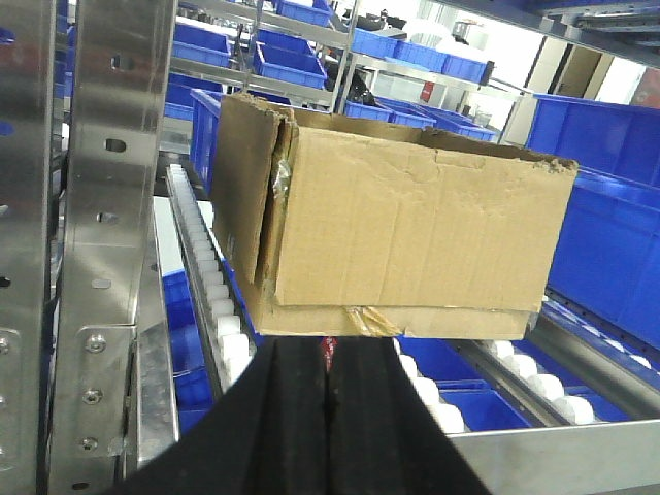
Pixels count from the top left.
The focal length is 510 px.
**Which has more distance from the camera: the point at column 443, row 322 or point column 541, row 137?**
Point column 541, row 137.

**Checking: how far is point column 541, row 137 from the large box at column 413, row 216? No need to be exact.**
Around 79 centimetres.

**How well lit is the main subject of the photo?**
It is brightly and clearly lit.

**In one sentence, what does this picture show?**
It shows a cardboard box resting on a roller rack among metal shelving and blue plastic bins.

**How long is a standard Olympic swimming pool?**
It is 50 metres long.

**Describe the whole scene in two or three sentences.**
A worn, open-topped cardboard box sits on a rack fitted with rows of white rollers. Metal uprights stand on the left, and blue plastic containers fill the shelves behind and to the right. A dark shape, probably part of the gripper, rises from the bottom edge of the picture.

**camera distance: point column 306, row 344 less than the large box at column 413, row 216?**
Yes.

